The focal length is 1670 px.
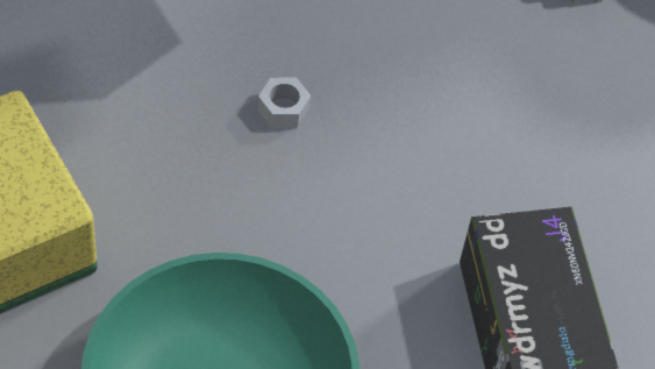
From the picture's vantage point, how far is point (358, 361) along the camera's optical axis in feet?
2.06

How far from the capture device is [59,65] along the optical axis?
72.0cm

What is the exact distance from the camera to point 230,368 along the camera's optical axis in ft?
2.10

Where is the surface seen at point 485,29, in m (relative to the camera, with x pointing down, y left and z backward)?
(-0.069, -0.071, -0.748)

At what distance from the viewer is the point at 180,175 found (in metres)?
0.69

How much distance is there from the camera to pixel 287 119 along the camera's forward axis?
0.70 metres

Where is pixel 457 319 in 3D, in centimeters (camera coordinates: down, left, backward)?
(5.4, -5.2, -66.4)

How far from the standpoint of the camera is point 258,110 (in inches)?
28.06

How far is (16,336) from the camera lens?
2.118 feet

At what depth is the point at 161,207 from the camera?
68.3cm

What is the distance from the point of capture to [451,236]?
686mm
